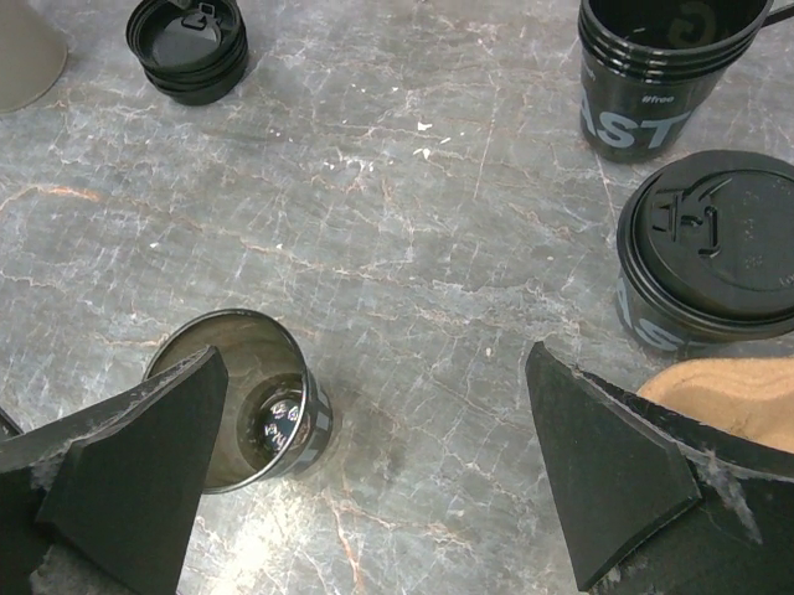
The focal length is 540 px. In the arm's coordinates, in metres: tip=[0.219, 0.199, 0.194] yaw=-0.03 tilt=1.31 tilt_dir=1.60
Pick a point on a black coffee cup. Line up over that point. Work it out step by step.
Black coffee cup: pixel (732, 229)
Spot straight below the gripper: (440, 452)
Offset right in the picture: about 0.140 m
Offset up in the picture: about 0.076 m
Picture right, in the arm's axes = (cos(yaw), sin(yaw)) = (cos(-0.03), sin(-0.03)) = (1.000, -0.030)
Picture up, in the arm's axes = (-sin(yaw), cos(yaw)) = (0.030, 1.000)
Move = offset right * picture right + offset up * picture up = 0.140 * (1.000, -0.030) + 0.076 * (0.030, 1.000) = (0.142, 0.072) m
New position = tip + move = (0.219, 0.199) + (0.142, 0.072) = (0.361, 0.271) m
Length of the move = sqrt(0.142^2 + 0.072^2) = 0.159 m
Already lined up (within 0.02 m)? 0.159 >= 0.02, so no
